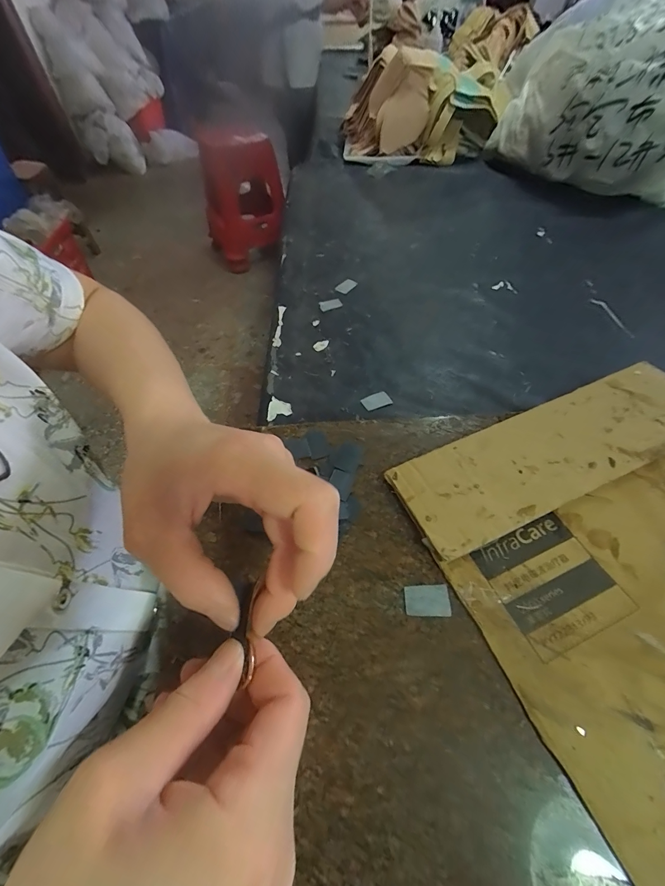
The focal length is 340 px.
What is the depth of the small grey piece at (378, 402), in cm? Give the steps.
Endpoints: (362, 406), (389, 397)
True size ≈ 3.0 cm
Apparent size = sqrt((389 - 362)^2 + (406 - 397)^2) = 28 px
Distance from the camera = focal length * true size / apparent size = 340 * 3.0 / 28 = 36.4 cm
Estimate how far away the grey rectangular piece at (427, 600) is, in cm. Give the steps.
Endpoints: (404, 600), (450, 600)
True size ≈ 3.1 cm
Apparent size = 450 - 404 = 46 px
Distance from the camera = focal length * true size / apparent size = 340 * 3.1 / 46 = 22.9 cm
